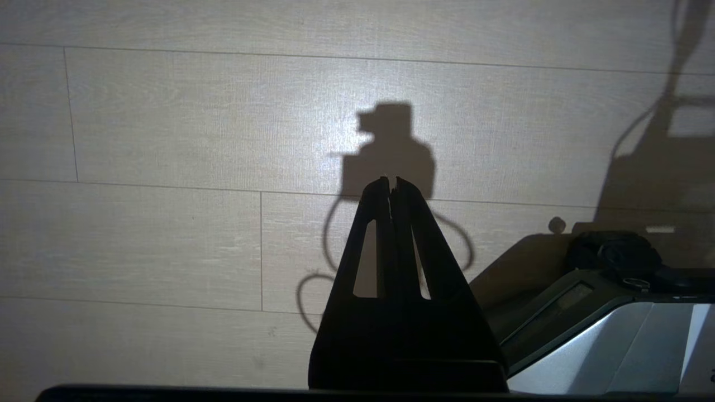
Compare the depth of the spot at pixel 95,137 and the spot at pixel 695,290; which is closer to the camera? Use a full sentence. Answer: Weighing the spot at pixel 95,137 against the spot at pixel 695,290 for camera distance, the nearer is the spot at pixel 695,290.
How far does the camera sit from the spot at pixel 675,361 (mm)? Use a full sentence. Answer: The spot at pixel 675,361 is at a depth of 321 mm.
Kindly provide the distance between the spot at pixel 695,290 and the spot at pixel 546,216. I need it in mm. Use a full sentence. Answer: From the spot at pixel 695,290 to the spot at pixel 546,216 it is 235 mm.
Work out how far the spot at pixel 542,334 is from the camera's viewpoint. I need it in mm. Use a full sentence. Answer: The camera is separated from the spot at pixel 542,334 by 349 mm.
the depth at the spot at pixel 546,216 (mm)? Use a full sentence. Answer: The camera depth at the spot at pixel 546,216 is 550 mm.
